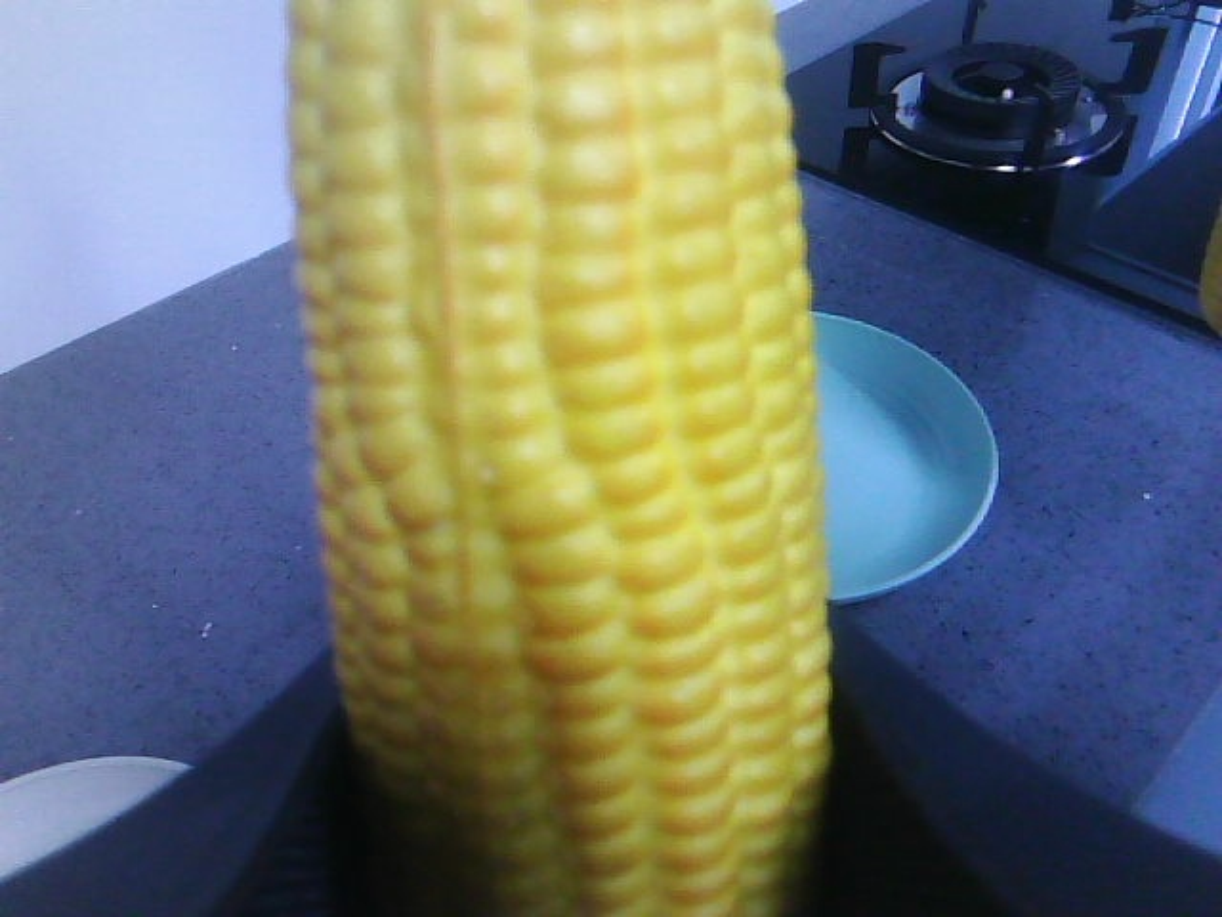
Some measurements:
Which way would a fan aimed from the cob at the black gas burner push the air, left or right as seen by the camera?
a. right b. left
a.

Making a two-panel strip of the cob and the black gas burner arranged as they are in the photo, which panel goes on the left, the cob or the black gas burner?
a. the black gas burner b. the cob
b.

